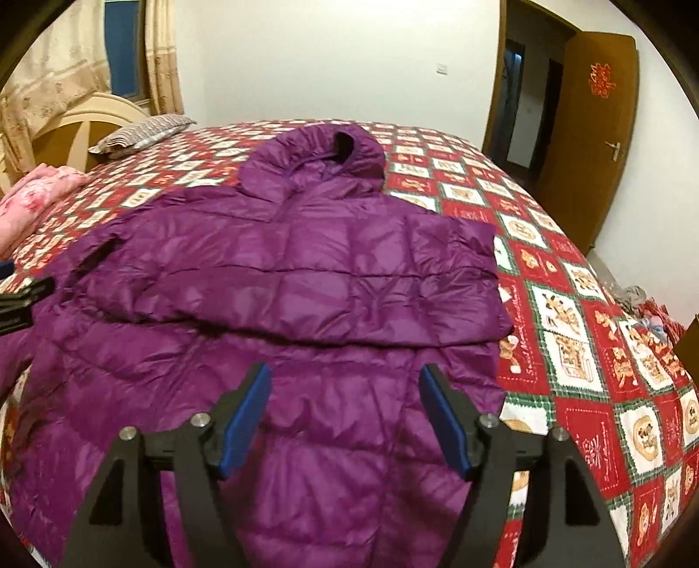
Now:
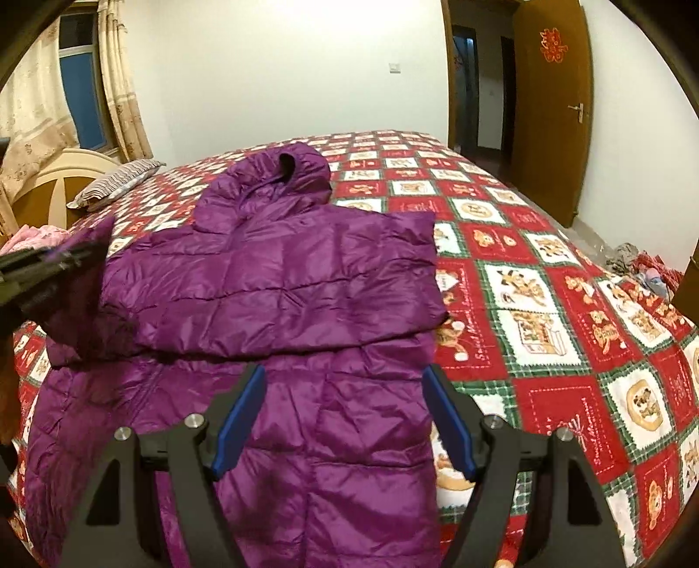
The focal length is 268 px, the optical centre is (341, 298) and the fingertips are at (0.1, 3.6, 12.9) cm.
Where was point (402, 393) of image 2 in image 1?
[478, 398]
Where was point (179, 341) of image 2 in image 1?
[233, 313]
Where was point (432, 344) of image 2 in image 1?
[497, 355]
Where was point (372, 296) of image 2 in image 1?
[446, 300]
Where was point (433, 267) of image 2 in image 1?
[496, 280]
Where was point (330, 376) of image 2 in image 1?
[412, 375]
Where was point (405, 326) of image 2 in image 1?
[479, 334]
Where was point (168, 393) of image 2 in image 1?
[218, 374]
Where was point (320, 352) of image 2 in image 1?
[399, 349]
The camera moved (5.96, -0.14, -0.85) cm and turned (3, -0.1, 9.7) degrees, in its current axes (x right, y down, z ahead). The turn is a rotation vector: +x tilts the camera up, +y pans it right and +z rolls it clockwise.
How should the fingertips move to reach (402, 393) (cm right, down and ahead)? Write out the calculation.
Same point in image 1: (478, 398)
Lens distortion: too large to triangulate
Depth ~ 14.9 cm
Right of the camera ~ 3.6 cm
Down from the camera ~ 5.6 cm
From the fingertips = (right, down, depth) - fingertips = (3.6, 5.6, 14.9) - (0.1, 3.6, 12.9) = (3.5, 2.0, 2.0) cm
Is that point where the fingertips would close? no
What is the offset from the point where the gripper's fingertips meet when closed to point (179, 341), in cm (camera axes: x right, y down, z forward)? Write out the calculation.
Same point in image 1: (233, 313)
Lens distortion: too large to triangulate
Depth ~ 19.2 cm
Right of the camera ~ -13.5 cm
Down from the camera ~ 3.6 cm
From the fingertips = (right, down, depth) - fingertips = (-13.5, 3.6, 19.2) - (0.1, 3.6, 12.9) = (-13.6, 0.0, 6.3) cm
Is that point where the fingertips would close? no
